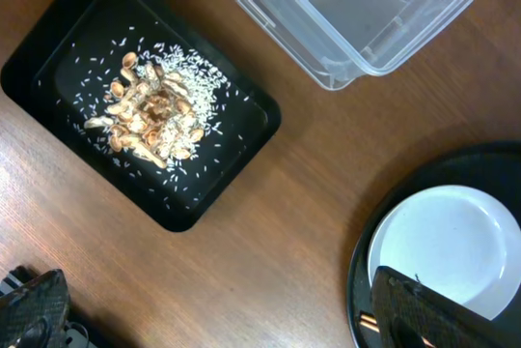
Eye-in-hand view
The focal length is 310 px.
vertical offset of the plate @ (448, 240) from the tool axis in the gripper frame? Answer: 170 millimeters down
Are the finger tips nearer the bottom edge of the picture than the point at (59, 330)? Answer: No
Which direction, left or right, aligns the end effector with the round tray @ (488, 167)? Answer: Right
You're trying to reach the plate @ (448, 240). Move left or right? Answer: Right
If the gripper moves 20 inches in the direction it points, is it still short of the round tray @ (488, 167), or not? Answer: No
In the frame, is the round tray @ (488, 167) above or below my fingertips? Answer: Above
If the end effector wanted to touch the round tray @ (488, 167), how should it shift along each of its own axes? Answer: 323 millimeters to the right, 86 millimeters down, 273 millimeters forward
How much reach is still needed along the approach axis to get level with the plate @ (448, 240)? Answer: Roughly 240 millimeters
